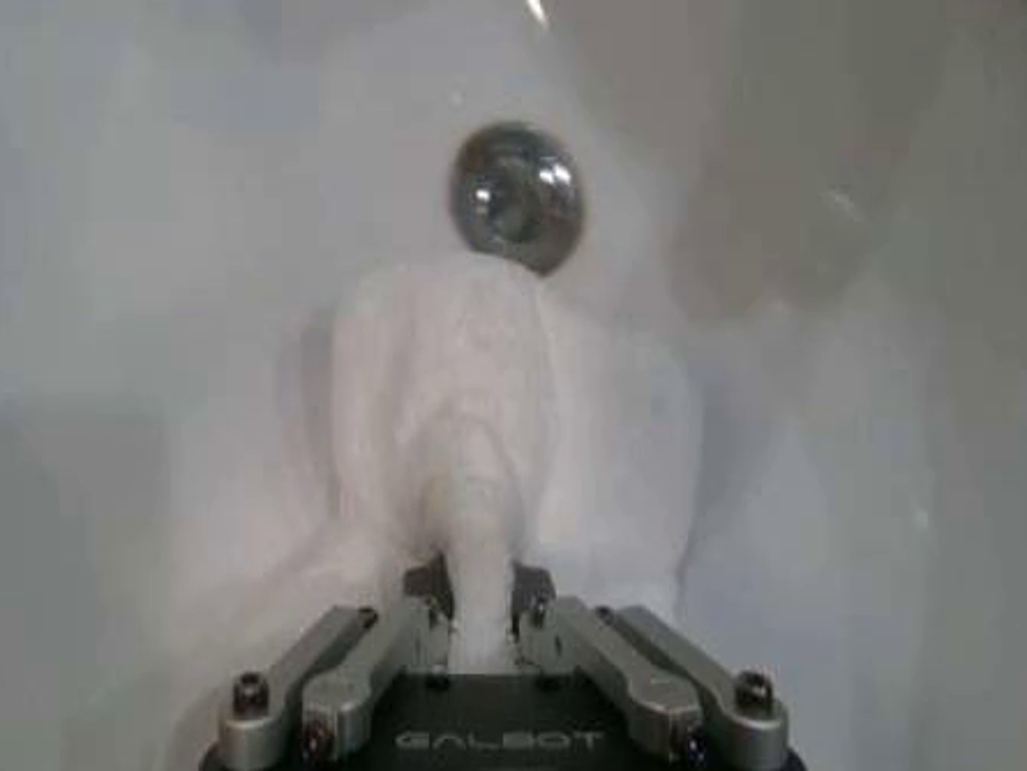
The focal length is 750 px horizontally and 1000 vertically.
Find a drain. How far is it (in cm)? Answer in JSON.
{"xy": [513, 181], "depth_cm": 34.1}
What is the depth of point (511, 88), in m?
0.346
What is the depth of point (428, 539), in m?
0.208
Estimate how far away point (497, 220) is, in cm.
34.1
